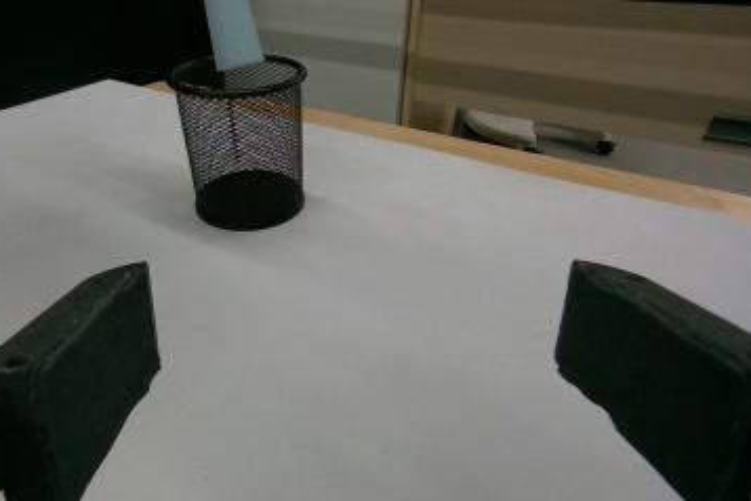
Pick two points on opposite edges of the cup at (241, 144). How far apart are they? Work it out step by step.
Real size ≈ 7.7 cm
Endpoints: (186, 144), (301, 144)
Size in the image = 301 - 186 = 115 px
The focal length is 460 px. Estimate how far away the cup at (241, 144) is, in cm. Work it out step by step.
Depth = focal length × real size / size in the image = 460 × 7.7 / 115 = 30.8 cm
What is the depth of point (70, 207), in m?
0.347
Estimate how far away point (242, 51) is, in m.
0.281
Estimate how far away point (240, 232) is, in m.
0.318
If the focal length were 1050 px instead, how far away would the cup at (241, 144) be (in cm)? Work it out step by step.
Depth = focal length × real size / size in the image = 1050 × 7.7 / 115 = 70.3 cm
